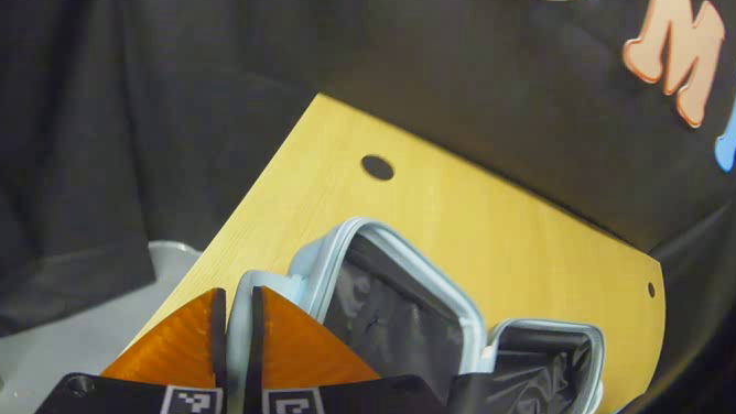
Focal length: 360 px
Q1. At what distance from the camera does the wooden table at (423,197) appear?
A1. 56.9 cm or so.

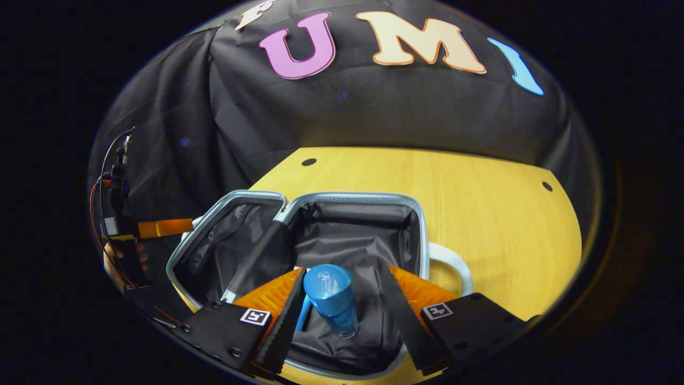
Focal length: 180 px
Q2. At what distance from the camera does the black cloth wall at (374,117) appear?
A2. 50.5 cm or so.

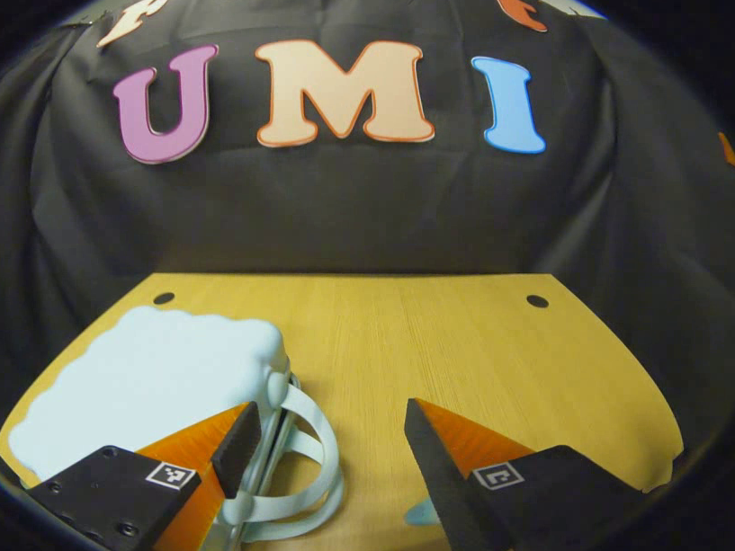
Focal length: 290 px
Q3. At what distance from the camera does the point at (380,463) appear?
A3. 26.6 cm or so.

